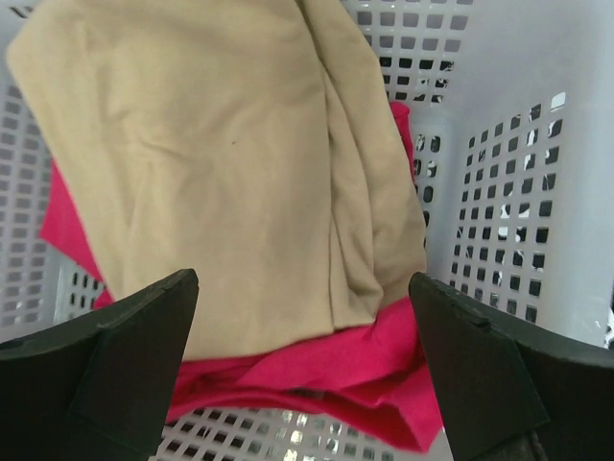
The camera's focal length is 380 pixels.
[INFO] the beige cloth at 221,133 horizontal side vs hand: Left
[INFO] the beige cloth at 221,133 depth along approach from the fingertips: 8.8 cm
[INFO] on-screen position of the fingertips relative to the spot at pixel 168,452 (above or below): Above
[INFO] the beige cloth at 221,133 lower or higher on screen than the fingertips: Higher
